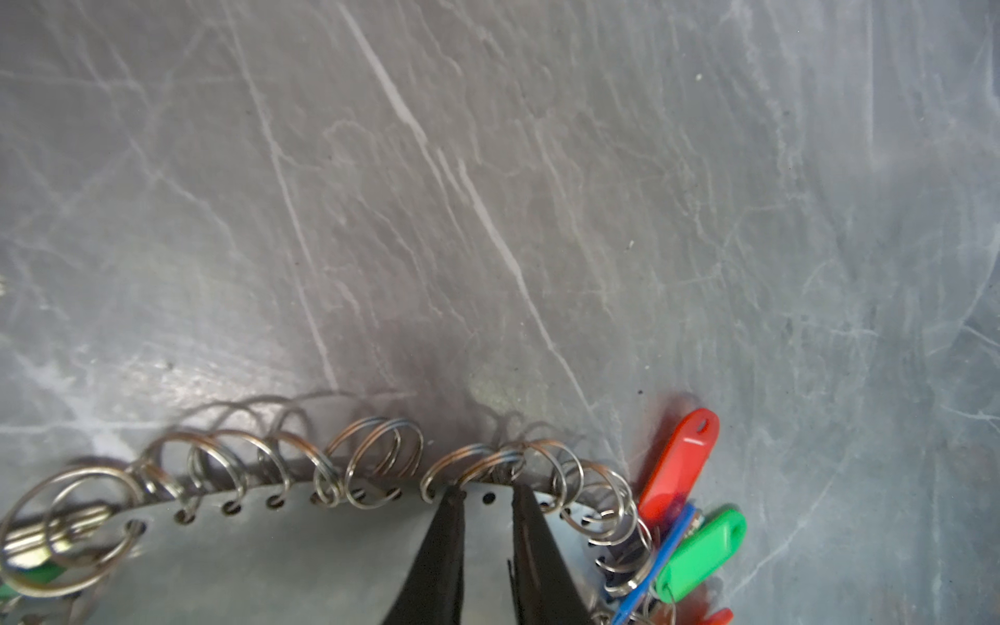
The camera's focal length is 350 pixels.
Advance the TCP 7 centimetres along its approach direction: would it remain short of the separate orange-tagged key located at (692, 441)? No.
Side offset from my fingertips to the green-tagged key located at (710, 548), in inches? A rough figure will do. Right by 4 inches.
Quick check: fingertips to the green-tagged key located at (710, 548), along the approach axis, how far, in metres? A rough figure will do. 0.02 metres.
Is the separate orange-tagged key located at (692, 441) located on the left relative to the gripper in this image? No.
